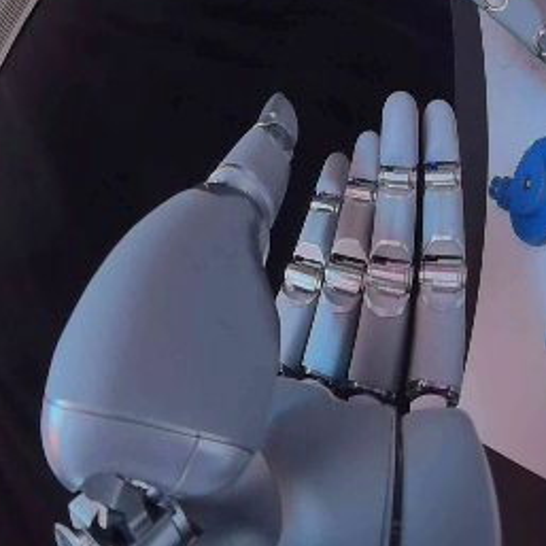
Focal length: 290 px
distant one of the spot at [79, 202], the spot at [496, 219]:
the spot at [79, 202]
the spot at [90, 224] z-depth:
594 mm
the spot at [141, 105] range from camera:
614 mm
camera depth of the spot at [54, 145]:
632 mm
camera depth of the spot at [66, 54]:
671 mm
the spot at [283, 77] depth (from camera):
587 mm
